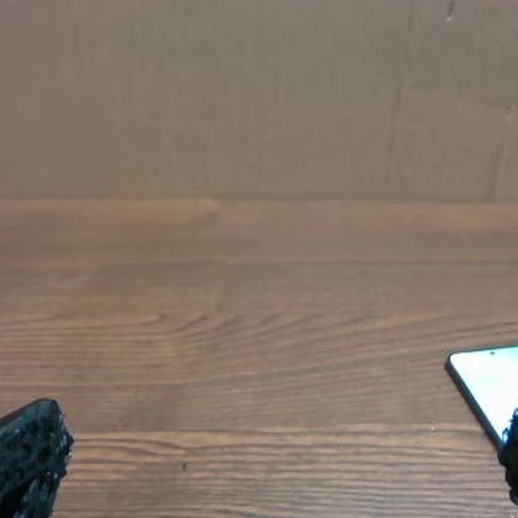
Input: How far would the fingers have to move in a straight line to touch the phone? (in inches)
Output: 11.3in
